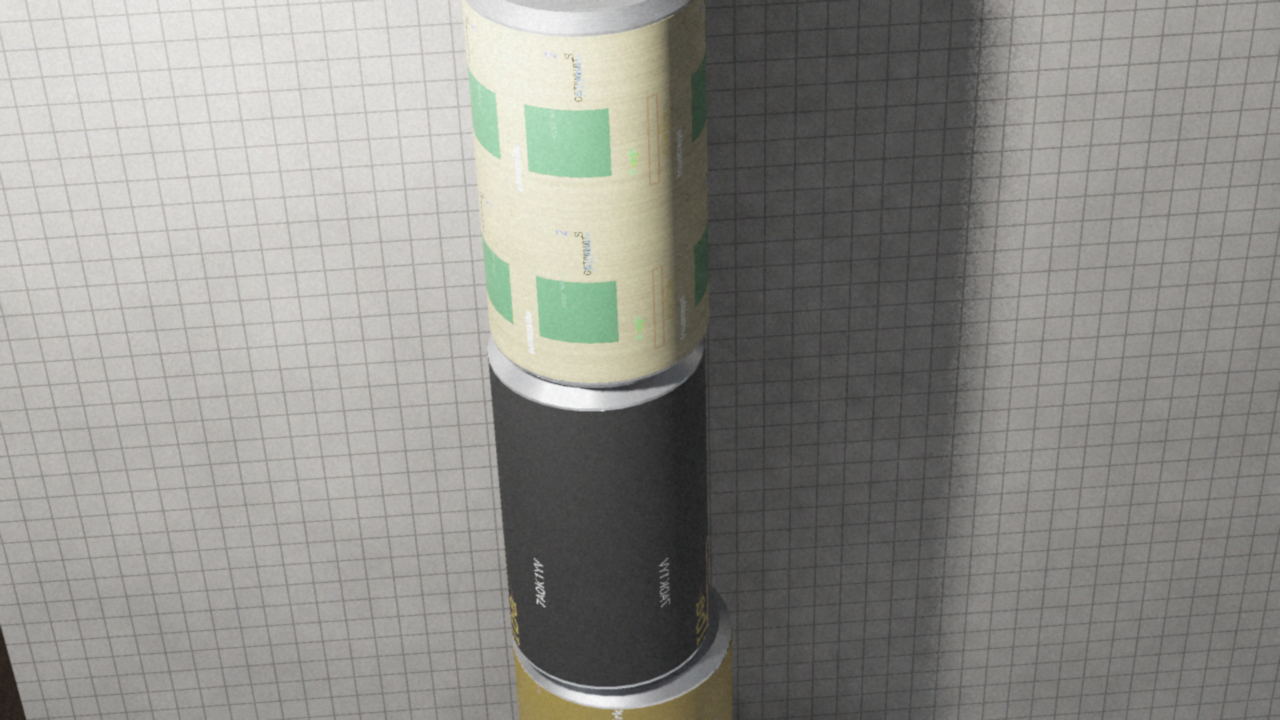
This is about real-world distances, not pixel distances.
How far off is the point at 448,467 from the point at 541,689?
98mm

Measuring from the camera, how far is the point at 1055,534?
32.60 inches

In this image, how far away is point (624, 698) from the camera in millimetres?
718

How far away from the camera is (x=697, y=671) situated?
0.73 m

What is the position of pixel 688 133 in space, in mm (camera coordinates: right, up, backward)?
(13, 62, -609)

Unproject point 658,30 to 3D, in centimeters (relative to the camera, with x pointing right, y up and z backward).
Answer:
(0.5, 8.6, -58.1)

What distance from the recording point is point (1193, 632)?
863 millimetres

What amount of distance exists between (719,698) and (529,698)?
0.06 metres

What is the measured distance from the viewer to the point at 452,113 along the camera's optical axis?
704mm

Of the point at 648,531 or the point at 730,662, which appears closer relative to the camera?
the point at 648,531

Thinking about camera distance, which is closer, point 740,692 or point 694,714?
point 694,714

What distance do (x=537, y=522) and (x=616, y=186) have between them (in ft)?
0.42

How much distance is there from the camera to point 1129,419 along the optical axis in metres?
0.80

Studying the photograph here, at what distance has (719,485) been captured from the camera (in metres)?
0.80

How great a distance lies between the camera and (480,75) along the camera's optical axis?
23.59 inches

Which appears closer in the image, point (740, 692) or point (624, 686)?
point (624, 686)

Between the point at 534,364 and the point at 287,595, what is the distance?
0.22 metres
